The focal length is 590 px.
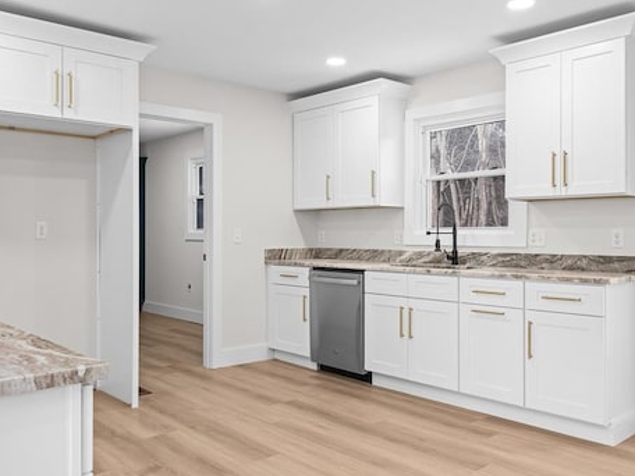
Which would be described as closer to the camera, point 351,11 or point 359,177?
point 351,11

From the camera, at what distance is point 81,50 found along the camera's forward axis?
3672 millimetres

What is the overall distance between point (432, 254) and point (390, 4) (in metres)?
2.05

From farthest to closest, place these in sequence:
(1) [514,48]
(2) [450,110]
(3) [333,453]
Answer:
(2) [450,110], (1) [514,48], (3) [333,453]

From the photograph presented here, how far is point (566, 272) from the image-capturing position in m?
3.75

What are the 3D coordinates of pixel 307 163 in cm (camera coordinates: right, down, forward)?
(-9, -68, 538)

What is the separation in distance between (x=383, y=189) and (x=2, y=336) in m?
3.61

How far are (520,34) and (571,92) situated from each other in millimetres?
551

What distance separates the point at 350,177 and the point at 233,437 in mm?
2428

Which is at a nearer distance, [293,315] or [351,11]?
[351,11]

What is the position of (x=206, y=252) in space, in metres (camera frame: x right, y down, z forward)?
(-0.93, 0.12, 5.04)

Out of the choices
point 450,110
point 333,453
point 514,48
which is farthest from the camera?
point 450,110

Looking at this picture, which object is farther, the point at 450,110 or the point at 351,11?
the point at 450,110

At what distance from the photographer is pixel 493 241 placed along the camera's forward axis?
4.29m

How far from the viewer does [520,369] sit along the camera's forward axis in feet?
11.6

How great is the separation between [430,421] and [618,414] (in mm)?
1039

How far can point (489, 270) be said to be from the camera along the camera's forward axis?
152 inches

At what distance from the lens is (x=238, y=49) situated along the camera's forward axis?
13.7 feet

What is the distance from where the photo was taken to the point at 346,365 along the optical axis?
464cm

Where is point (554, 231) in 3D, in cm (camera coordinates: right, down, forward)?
(158, -4, 395)

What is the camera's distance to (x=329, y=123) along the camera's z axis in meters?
5.15

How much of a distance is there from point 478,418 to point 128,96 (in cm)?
302

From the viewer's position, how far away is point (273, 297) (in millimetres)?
5296
